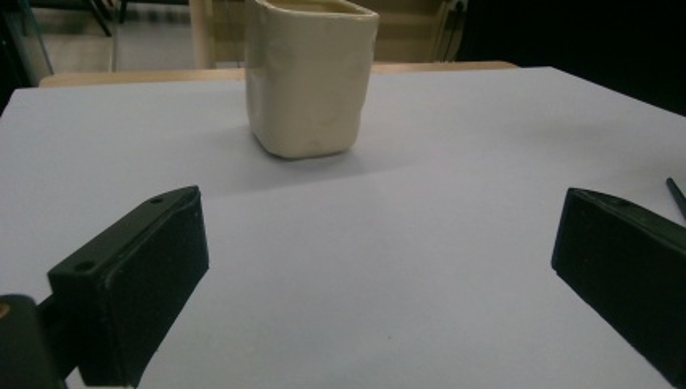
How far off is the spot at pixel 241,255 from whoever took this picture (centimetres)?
around 19.8cm
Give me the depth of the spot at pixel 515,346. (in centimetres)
around 17.4cm
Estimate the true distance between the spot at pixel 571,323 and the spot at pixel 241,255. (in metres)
around 0.185m
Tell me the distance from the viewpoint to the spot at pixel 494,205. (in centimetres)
around 27.2cm
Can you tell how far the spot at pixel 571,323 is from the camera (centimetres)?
around 19.0cm
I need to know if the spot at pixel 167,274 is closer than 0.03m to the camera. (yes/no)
no
